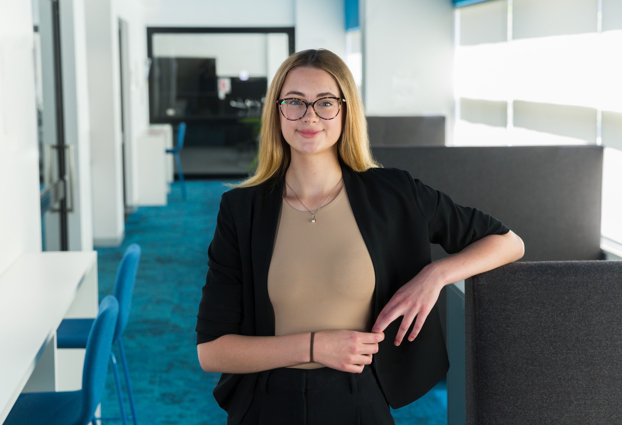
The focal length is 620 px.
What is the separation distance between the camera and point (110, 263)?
5.69m

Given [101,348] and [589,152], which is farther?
[589,152]

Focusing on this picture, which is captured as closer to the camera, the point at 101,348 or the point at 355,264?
the point at 355,264

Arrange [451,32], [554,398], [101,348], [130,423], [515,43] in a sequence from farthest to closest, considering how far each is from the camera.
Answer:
[451,32] > [515,43] > [130,423] > [101,348] > [554,398]

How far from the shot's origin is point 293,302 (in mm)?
1321

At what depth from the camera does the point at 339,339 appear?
125cm

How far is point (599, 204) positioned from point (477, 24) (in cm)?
286

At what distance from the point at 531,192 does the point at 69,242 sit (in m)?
3.42

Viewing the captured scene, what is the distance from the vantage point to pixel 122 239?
6.68 m

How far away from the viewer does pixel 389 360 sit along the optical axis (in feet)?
4.53

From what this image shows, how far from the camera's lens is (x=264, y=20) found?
10188mm

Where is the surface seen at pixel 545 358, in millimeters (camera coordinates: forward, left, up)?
(1272, -478, -298)

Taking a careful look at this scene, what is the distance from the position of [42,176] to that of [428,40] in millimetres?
3772

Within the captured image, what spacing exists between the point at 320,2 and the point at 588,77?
7.02m

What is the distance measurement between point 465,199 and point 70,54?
337 cm

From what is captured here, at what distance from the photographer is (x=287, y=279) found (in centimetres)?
132

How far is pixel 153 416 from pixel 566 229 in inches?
86.2

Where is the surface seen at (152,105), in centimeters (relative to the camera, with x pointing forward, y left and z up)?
(1041, 265, 177)

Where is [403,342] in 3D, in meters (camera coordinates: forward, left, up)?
(1.40, -0.21, -0.29)

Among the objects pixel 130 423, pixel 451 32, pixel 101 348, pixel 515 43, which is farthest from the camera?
pixel 451 32

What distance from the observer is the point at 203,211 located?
809 centimetres

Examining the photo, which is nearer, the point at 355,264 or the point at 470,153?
the point at 355,264

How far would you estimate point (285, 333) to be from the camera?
4.37 ft
